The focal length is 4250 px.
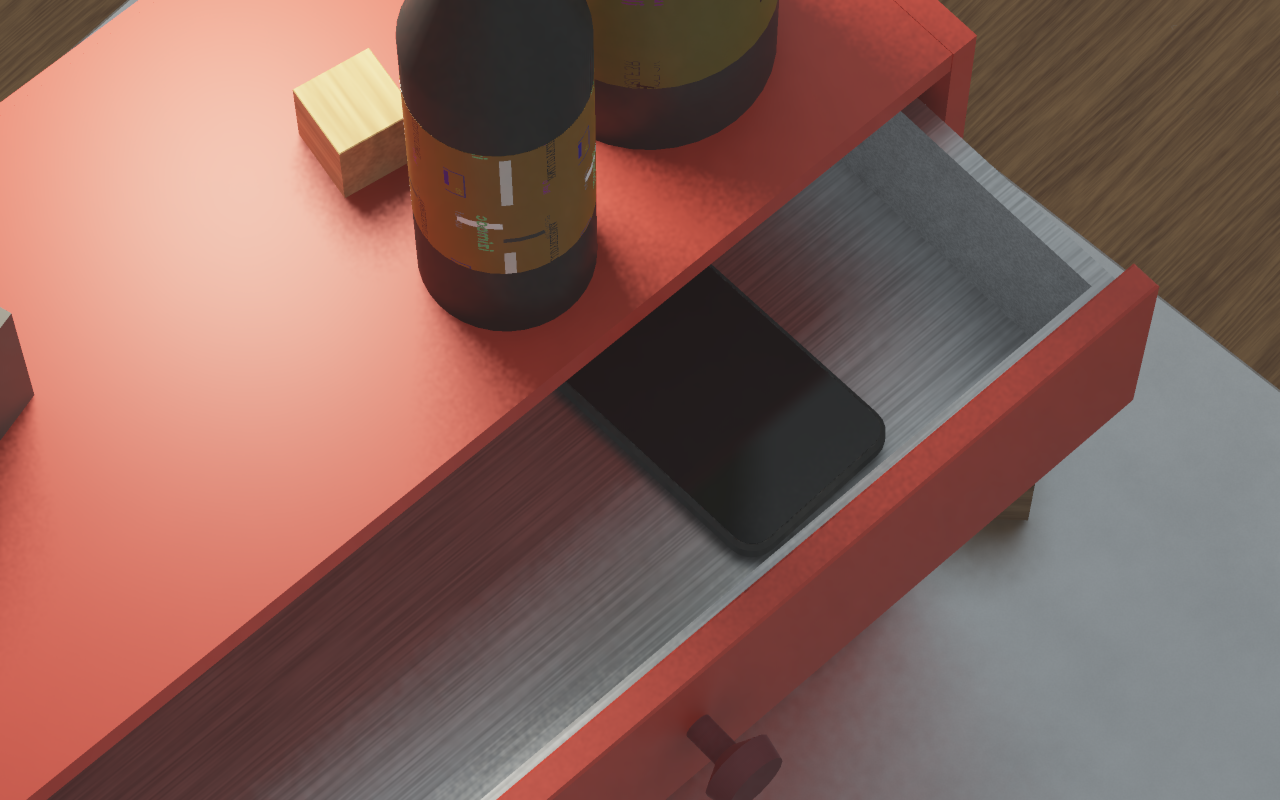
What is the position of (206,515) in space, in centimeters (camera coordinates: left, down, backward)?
(14.0, 3.7, -136.7)

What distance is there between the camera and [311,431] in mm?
1381

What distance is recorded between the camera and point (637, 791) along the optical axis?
1.398 meters

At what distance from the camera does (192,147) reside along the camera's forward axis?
1.429 meters

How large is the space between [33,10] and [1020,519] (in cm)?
131.0

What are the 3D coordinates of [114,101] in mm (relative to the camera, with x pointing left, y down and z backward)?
(178, -101, -1437)

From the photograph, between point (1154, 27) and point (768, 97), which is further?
point (1154, 27)

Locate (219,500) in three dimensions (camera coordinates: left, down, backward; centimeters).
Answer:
(13.6, 3.2, -137.0)

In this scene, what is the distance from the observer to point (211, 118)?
1.434 m

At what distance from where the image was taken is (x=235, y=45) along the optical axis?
1.447m

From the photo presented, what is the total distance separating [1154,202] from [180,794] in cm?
156.0

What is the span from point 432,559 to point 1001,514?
417 millimetres

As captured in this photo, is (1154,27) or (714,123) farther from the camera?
(1154,27)

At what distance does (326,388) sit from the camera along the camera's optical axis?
1388 mm

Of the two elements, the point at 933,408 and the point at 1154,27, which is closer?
the point at 933,408

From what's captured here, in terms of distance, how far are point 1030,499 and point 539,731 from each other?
16.60 inches

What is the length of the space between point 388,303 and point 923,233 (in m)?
0.221

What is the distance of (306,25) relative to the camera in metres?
1.450

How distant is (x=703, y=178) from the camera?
1.423m

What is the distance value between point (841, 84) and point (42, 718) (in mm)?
345

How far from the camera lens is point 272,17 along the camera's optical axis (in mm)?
1452
